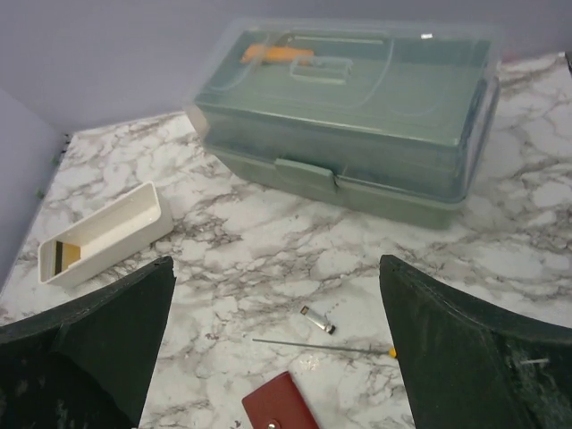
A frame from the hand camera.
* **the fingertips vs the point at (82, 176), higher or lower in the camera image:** Lower.
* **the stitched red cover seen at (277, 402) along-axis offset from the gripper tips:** 32 millimetres.
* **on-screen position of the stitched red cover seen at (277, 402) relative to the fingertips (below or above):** Below.
